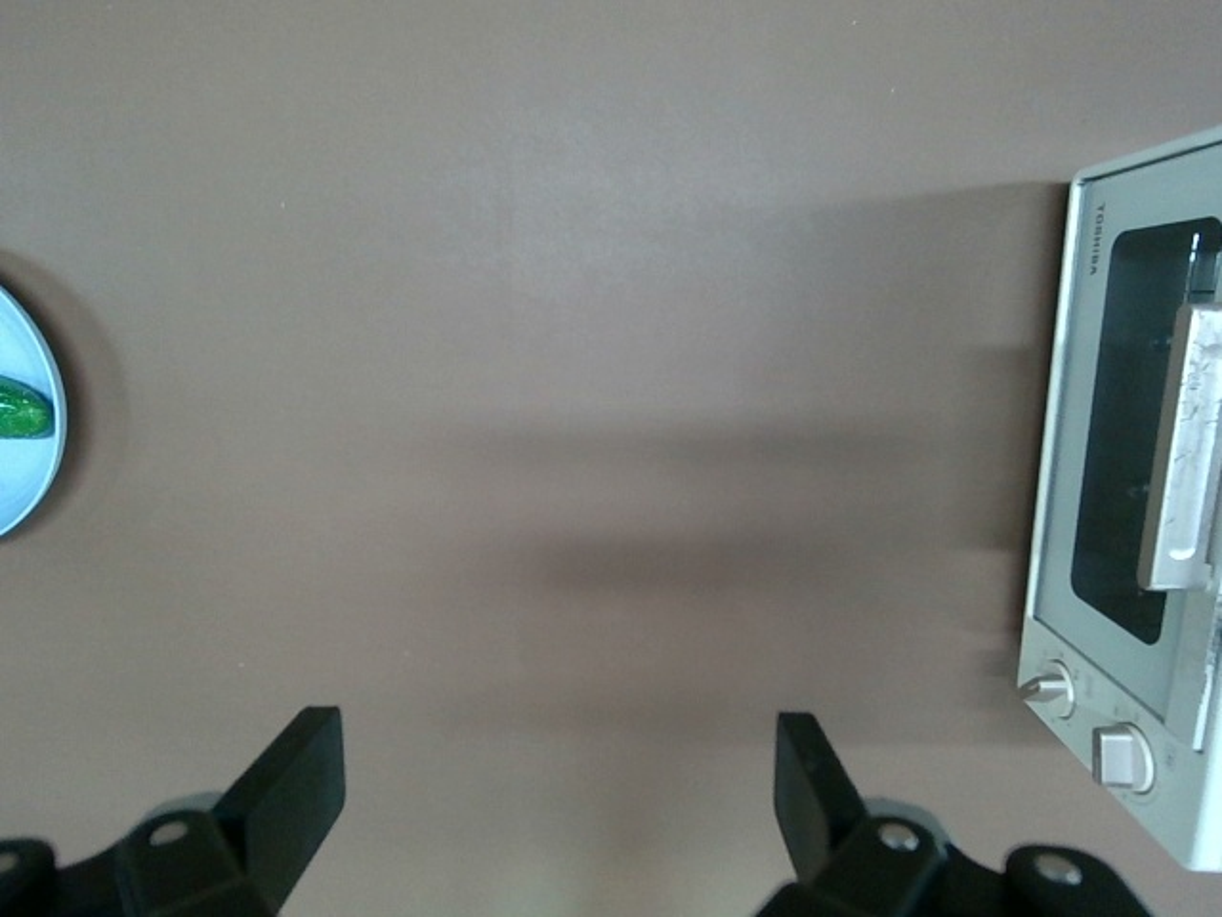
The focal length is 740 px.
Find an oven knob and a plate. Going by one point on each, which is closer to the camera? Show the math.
Oven knob: pixel (1121, 755), depth ≈ 39.8 cm
Plate: pixel (27, 459), depth ≈ 53.5 cm
Comparison: 39.8 < 53.5
Answer: oven knob
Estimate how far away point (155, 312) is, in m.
0.522
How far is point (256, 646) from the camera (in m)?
0.573
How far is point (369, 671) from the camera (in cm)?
57.6
